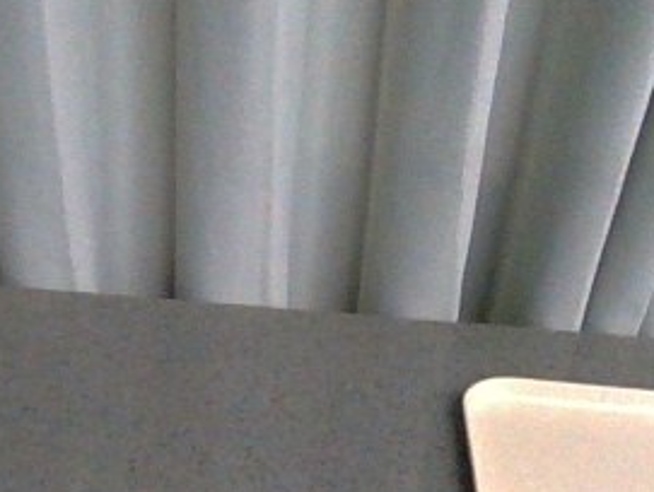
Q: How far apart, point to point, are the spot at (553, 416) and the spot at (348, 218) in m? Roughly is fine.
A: 0.20m
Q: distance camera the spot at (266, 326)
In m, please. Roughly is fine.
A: 0.69m
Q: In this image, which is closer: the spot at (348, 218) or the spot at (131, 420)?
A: The spot at (131, 420)
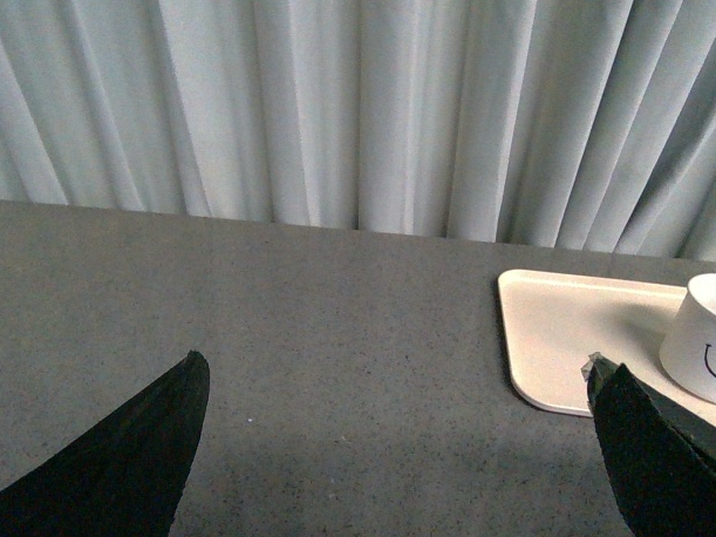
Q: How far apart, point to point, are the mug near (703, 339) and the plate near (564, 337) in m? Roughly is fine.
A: 0.13m
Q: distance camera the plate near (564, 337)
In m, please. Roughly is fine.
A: 0.50m
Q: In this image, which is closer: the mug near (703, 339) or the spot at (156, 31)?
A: The mug near (703, 339)
